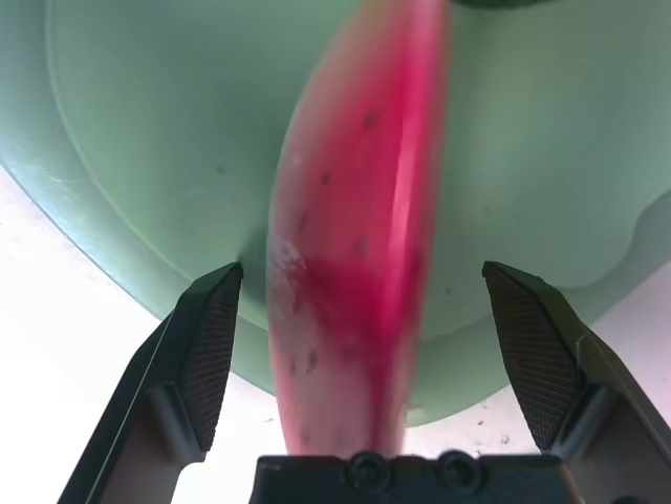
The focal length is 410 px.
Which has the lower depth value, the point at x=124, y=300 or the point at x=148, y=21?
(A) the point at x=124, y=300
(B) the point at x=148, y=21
B

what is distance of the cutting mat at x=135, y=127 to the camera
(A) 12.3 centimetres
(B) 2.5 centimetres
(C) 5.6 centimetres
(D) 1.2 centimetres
A

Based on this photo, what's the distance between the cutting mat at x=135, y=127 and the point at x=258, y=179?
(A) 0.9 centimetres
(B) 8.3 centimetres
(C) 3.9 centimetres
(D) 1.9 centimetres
C

